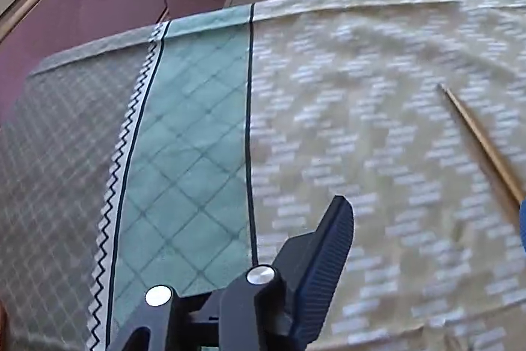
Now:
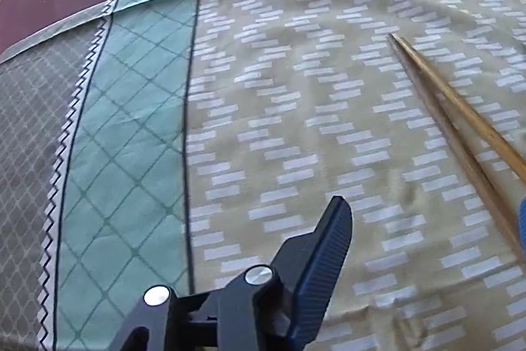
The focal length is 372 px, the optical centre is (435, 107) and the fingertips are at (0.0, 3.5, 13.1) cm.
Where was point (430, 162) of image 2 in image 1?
[476, 204]
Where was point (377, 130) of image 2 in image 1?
[430, 173]
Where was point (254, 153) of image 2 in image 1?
[318, 189]
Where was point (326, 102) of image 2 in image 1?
[383, 145]
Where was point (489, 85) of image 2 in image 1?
out of view
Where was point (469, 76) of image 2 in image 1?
[508, 127]
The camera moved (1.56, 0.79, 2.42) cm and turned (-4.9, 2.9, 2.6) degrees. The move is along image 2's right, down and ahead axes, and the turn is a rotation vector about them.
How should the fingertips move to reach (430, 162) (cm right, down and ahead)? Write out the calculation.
Match in image 1: (476, 204)
Lens distortion: small
With the camera's turn undone = (476, 204) rotated by (4.9, -2.9, -2.6) degrees = (460, 169)
Disparity in x = 460 − 430 = 30 px
Pixels from centre = 460 − 435 = 25 px
Depth = (focal length × move right − pixels from centre × move ahead) ÷ disparity = (372 × 1.56 − 25 × 2.42) ÷ 30 = (580.32 − 60.5) ÷ 30 = 519.82 ÷ 30 = 17.3 cm
Right of the camera = (x − centre x) × depth ÷ focal length = (430 − 435) × 17.3 ÷ 372 = -0.2 cm
Down from the camera = (y − centre y) × depth ÷ focal length = (162 − 107) × 17.3 ÷ 372 = 2.6 cm
Offset = (right, down, depth) − fingertips = (-0.2, 2.6, 17.3) − (0.0, 3.5, 13.1) = (-0.2, -0.9, 4.2) cm
Would the fingertips close on that exact spot? no
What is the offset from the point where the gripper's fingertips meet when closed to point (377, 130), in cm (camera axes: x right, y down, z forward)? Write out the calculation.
Match in image 1: (430, 173)
Lens distortion: small
With the camera's turn undone = (430, 173) rotated by (4.9, -2.9, -2.6) degrees = (414, 141)
Disparity in x = 414 − 377 = 37 px
Pixels from centre = 414 − 435 = -21 px
Depth = (focal length × move right − pixels from centre × move ahead) ÷ disparity = (372 × 1.56 − (-21) × 2.42) ÷ 37 = (580.32 − (-50.82)) ÷ 37 = 631.14 ÷ 37 = 17.1 cm
Right of the camera = (x − centre x) × depth ÷ focal length = (377 − 435) × 17.1 ÷ 372 = -2.7 cm
Down from the camera = (y − centre y) × depth ÷ focal length = (130 − 107) × 17.1 ÷ 372 = 1.1 cm
Offset = (right, down, depth) − fingertips = (-2.7, 1.1, 17.1) − (0.0, 3.5, 13.1) = (-2.7, -2.4, 4.0) cm
Would the fingertips close on that exact spot? no
